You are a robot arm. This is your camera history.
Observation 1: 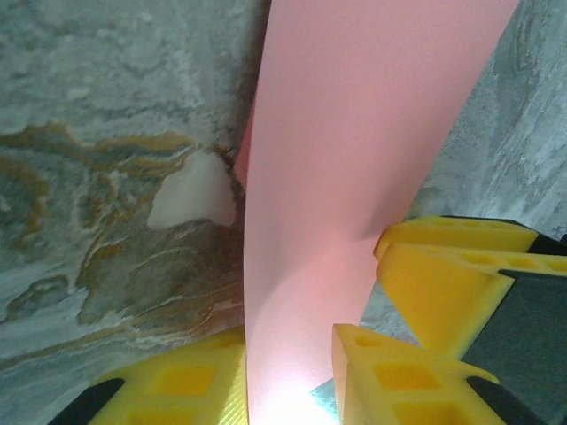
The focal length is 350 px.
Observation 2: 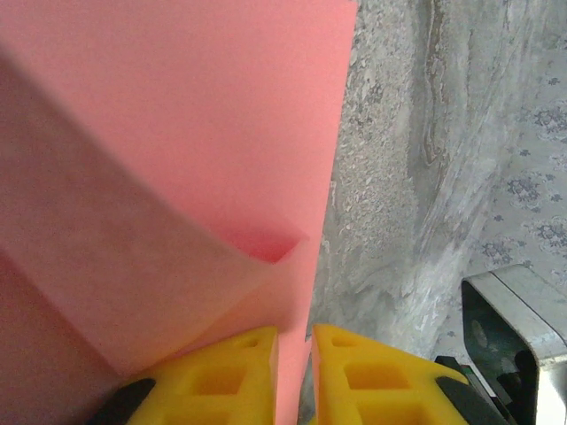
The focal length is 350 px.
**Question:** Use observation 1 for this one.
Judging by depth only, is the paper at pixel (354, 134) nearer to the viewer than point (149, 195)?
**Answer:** No.

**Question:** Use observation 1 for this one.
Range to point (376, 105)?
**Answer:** Estimated at 10.1 cm.

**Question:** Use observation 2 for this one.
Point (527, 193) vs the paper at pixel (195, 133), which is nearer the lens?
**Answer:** The paper at pixel (195, 133), I think.

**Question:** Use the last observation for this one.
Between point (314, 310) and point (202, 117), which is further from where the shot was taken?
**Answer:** I think point (314, 310).

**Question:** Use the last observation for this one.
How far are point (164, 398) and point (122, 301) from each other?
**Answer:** It comes to 1.8 cm.

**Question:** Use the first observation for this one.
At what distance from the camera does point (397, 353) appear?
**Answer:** Close to 7.2 cm.

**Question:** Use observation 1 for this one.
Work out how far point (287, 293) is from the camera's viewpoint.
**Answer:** Point (287, 293) sits about 11.2 cm away.

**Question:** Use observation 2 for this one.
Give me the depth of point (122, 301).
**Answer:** That's 6.3 cm.

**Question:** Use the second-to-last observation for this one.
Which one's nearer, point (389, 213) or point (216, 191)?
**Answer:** The nearer one is point (216, 191).

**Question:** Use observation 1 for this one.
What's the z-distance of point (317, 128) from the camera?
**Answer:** 8.8 cm from the camera.

